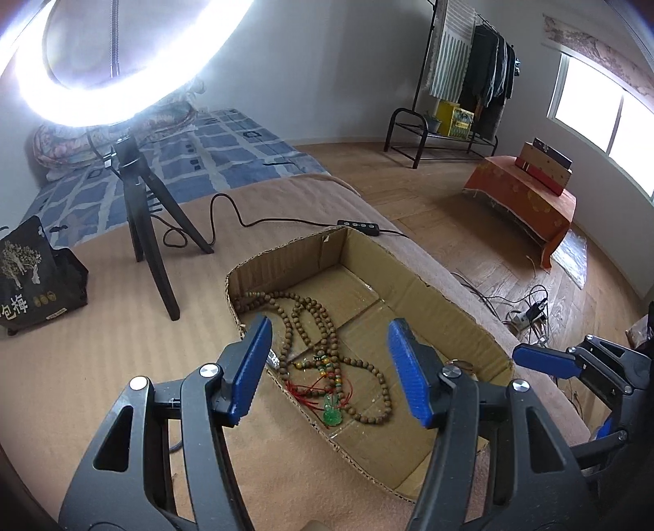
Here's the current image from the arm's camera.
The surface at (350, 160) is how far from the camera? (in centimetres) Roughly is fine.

153

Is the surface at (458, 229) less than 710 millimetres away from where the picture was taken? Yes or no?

No.

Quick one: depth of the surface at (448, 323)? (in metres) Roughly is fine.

0.24

